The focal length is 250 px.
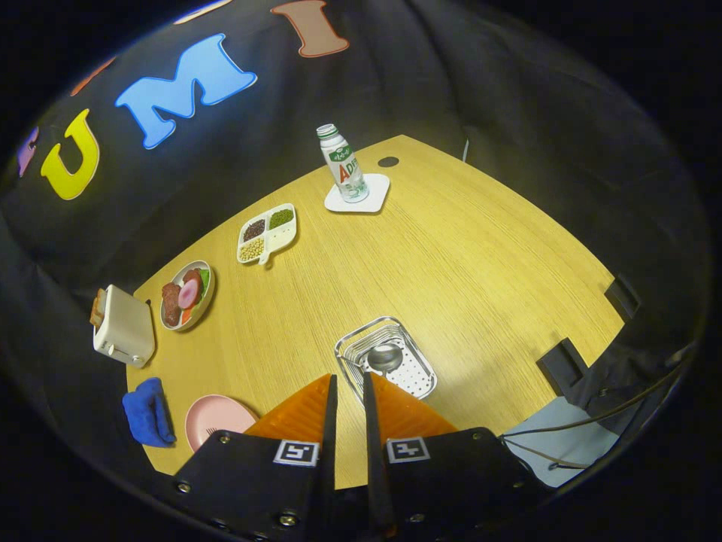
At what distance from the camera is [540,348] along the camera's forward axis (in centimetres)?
25.5

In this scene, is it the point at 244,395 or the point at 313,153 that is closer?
the point at 244,395

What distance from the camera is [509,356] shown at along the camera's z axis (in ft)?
0.867

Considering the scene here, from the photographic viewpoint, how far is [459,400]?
0.248m

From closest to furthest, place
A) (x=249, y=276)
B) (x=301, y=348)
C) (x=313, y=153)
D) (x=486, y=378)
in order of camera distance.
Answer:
(x=486, y=378), (x=301, y=348), (x=249, y=276), (x=313, y=153)

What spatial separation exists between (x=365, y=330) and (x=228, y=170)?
655mm

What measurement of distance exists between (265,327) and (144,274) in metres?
0.697

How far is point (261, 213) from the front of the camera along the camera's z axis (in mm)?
629

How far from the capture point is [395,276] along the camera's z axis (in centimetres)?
39.9

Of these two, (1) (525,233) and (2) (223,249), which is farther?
(2) (223,249)

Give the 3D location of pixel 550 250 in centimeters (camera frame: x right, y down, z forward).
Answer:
(34.2, -4.7, 34.6)

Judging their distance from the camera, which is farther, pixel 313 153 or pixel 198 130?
pixel 313 153

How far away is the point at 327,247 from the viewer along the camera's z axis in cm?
48.6

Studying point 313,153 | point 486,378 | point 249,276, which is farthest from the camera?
point 313,153

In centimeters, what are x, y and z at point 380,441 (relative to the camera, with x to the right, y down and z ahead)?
(0.8, 7.2, 7.1)

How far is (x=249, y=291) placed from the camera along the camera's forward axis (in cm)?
46.4

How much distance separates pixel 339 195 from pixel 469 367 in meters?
0.526

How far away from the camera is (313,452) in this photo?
2.31 inches

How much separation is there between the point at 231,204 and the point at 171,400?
0.663 m

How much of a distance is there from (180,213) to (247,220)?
24.6 cm

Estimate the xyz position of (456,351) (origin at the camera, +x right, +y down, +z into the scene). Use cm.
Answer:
(12.7, 12.1, 29.2)

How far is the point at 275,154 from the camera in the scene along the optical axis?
0.646 meters

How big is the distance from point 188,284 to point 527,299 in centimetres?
69.4
